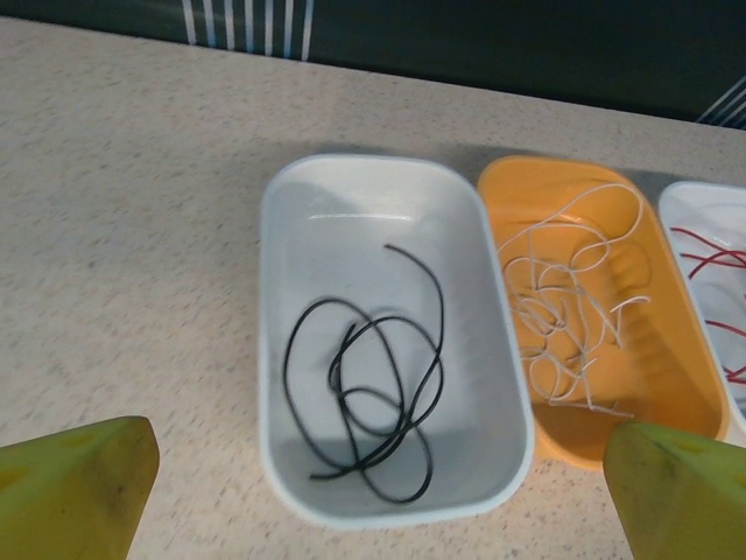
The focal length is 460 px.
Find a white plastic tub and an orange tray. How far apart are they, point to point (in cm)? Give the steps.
White plastic tub: pixel (332, 209), depth ≈ 37.5 cm
Orange tray: pixel (659, 378), depth ≈ 36.3 cm
Gap in the image plane ≈ 29.8 cm
Depth gap = 37.5 − 36.3 = 1.2 cm
Total distance = √(gap in the image plane² + depth gap²) = √(29.8² + 1.2²) = 29.8 cm
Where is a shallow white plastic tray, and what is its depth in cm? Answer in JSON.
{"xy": [705, 209], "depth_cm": 44.3}
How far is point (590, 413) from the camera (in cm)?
35.6
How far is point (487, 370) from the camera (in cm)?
31.6
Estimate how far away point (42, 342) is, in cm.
29.9
